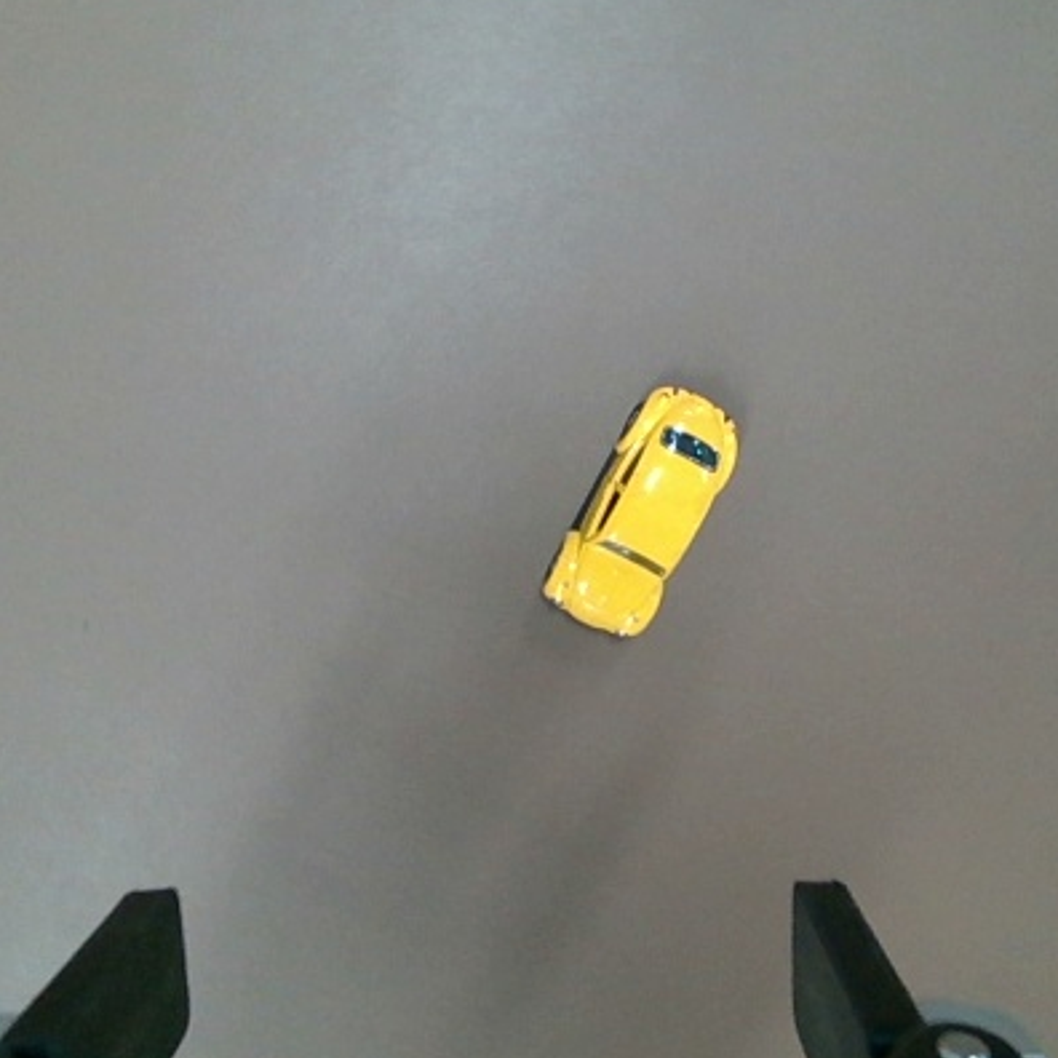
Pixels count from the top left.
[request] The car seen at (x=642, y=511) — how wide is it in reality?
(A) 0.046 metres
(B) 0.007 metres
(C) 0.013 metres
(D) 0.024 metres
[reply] A
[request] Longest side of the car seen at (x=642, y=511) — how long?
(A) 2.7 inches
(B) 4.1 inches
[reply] B
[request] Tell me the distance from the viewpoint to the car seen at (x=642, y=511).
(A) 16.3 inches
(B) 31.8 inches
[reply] A
